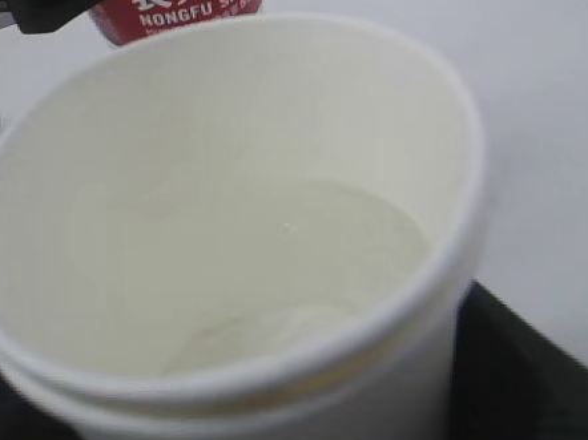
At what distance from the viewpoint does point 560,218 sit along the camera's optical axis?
0.267 meters

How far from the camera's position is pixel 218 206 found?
0.126 meters

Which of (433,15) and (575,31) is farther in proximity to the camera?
(433,15)

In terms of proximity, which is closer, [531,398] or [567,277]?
[531,398]

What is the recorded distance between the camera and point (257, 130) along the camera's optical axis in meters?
0.118

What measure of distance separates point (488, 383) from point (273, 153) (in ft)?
0.175

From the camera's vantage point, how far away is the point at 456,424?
0.106 meters

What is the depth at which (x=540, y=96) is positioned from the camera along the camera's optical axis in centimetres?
34.5

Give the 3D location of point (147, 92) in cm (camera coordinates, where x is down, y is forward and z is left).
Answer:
(-2.2, 11.1, 2.5)

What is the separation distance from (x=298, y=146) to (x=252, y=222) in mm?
20

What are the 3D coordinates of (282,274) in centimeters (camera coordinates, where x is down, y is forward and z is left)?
(1.1, 13.5, 0.2)

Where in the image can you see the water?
(302, 267)

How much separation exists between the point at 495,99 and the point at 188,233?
269mm

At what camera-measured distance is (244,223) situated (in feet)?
0.423

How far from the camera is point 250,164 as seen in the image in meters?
0.122

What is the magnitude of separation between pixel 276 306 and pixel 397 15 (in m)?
0.393

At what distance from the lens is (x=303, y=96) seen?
0.112 metres
